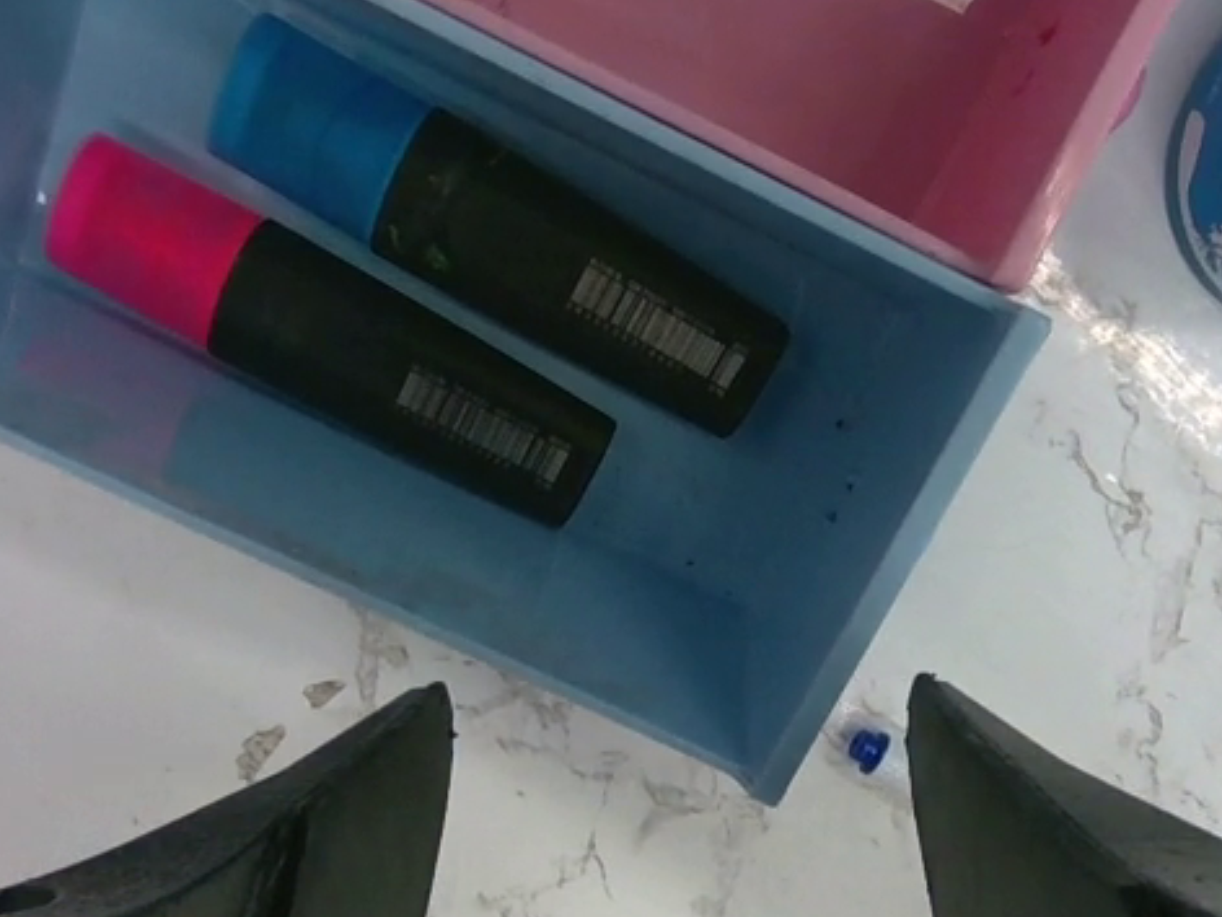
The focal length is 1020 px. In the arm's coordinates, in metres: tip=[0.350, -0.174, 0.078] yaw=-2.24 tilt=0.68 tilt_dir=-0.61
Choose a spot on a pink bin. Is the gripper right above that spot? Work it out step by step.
Pink bin: at (941, 97)
Spot straight below the gripper: (676, 708)
Offset right in the picture ≈ 0.046 m
Offset up in the picture ≈ 0.098 m
Picture right, in the arm's axes = (cos(yaw), sin(yaw)) = (cos(-2.24), sin(-2.24)) = (-0.620, -0.784)
Picture up, in the arm's axes = (-sin(yaw), cos(yaw)) = (0.784, -0.620)
Move = offset right · picture right + offset up · picture up = 0.046 · (-0.620, -0.784) + 0.098 · (0.784, -0.620) = (0.048, -0.097) m
Target = tip + move = (0.350, -0.174) + (0.048, -0.097) = (0.398, -0.271) m
Length of the move = √(0.048² + (-0.097)²) = 0.108 m
Lined up (within 0.02 m)? 0.108 ≥ 0.02, so no
